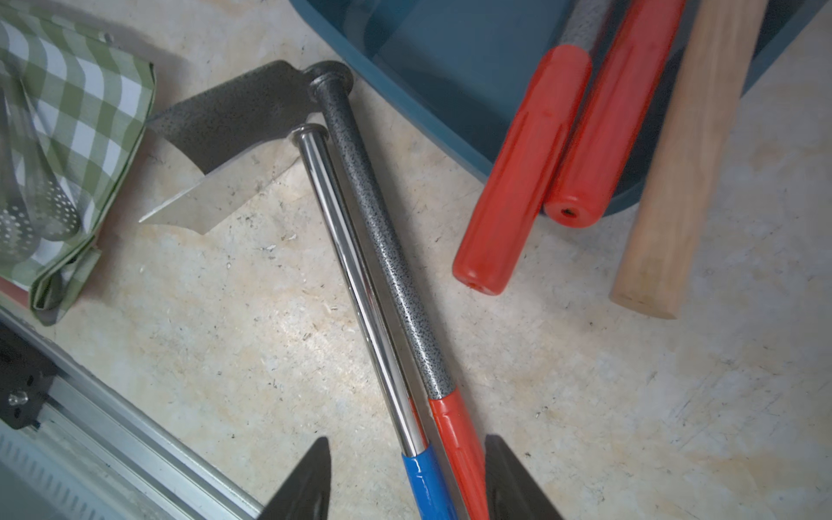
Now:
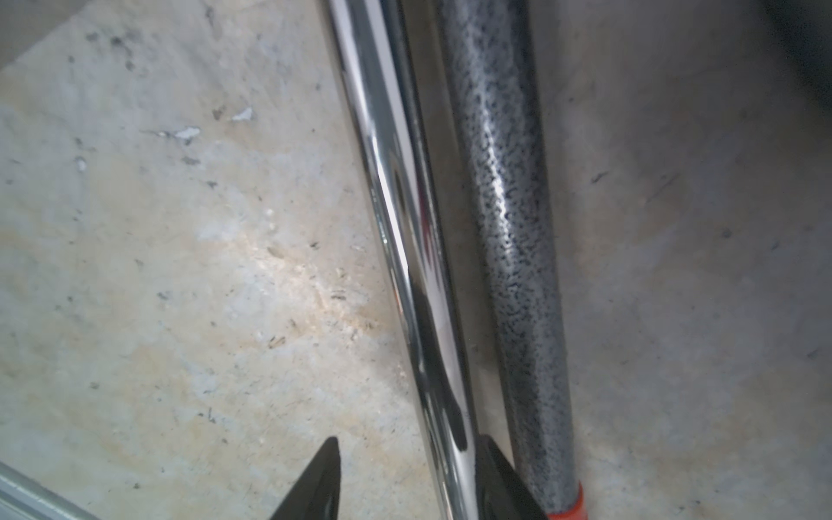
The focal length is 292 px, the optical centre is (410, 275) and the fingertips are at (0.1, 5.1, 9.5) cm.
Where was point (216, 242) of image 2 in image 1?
[280, 290]
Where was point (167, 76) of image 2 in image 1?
[264, 227]
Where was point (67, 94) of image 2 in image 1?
[227, 239]
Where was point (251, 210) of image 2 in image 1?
[295, 274]
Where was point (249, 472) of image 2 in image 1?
[293, 419]
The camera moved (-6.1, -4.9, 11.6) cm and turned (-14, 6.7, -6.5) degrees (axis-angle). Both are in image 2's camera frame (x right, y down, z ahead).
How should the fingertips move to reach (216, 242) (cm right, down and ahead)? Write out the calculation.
Match in image 1: (280, 290)
Lens distortion: small, but non-square pixels can throw off triangulation
Depth ≈ 11.0 cm
Right of the camera = (x - centre x) * depth / focal length = (216 - 410) * 11.0 / 292 = -7.3 cm
Down from the camera = (y - centre y) * depth / focal length = (242 - 275) * 11.0 / 292 = -1.2 cm
From the fingertips = (right, down, depth) - fingertips = (-7.3, -1.2, 11.0) - (0.1, 5.1, 9.5) = (-7.4, -6.3, 1.5) cm
If I closed now, would that point be between the fingertips? no
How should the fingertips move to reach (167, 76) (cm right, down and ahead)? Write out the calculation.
Match in image 1: (264, 227)
Lens distortion: small
Without the rotation = (264, 227) rotated by (14, -6.7, 6.5) degrees = (215, 121)
Shift in x = 215 - 167 = 48 px
Pixels from centre = 215 - 410 = -195 px
Depth = (focal length * move right - pixels from centre * move ahead) / shift = (292 * (-6.1) - (-195) * 11.6) / 48 = (-1781.2 - (-2262)) / 48 = 480.8 / 48 = 10.0 cm
Right of the camera ≈ -8.3 cm
Down from the camera ≈ -6.4 cm
From the fingertips = (right, down, depth) - fingertips = (-8.3, -6.4, 10.0) - (0.1, 5.1, 9.5) = (-8.4, -11.5, 0.5) cm
If I closed now, would that point be between the fingertips? no
